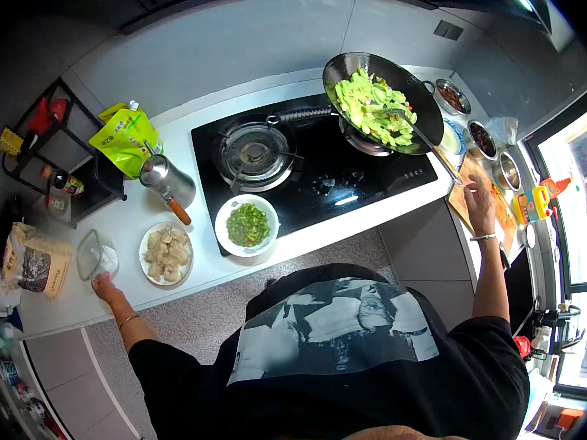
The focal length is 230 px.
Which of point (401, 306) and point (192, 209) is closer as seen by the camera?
point (401, 306)

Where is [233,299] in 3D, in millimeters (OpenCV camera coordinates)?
(-381, 501, 1325)

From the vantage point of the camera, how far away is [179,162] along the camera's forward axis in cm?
65.1

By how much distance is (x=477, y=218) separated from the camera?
1.104 feet

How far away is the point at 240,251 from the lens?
1.726 feet

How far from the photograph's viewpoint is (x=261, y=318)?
282 mm

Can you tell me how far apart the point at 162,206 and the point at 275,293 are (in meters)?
0.417

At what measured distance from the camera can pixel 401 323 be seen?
211 millimetres

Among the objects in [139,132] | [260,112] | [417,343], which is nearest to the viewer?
[417,343]

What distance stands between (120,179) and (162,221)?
24.4cm

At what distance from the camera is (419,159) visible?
28.07 inches

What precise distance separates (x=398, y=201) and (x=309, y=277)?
425 mm

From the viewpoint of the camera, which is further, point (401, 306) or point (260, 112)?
point (260, 112)

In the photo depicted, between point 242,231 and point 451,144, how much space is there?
0.836 m

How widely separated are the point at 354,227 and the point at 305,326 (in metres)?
0.426

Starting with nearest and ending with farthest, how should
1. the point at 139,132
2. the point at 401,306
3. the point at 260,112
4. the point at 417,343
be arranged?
the point at 417,343 < the point at 401,306 < the point at 139,132 < the point at 260,112

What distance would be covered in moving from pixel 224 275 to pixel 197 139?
440 mm

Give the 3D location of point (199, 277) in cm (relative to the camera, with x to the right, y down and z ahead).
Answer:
(-25.2, 15.1, 55.2)

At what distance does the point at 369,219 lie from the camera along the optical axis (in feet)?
2.071

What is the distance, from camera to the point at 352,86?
1.934 ft

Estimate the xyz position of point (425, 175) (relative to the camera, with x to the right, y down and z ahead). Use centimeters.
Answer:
(45.9, -15.9, 68.2)

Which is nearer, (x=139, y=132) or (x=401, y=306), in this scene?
(x=401, y=306)

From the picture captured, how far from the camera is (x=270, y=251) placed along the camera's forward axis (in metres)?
0.584
